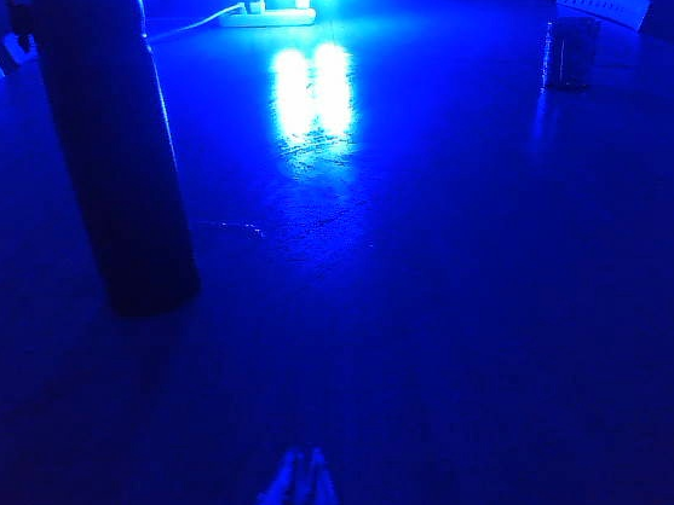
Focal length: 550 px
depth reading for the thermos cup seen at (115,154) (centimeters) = 33.2
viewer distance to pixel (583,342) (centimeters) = 33.3
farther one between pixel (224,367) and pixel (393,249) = pixel (393,249)
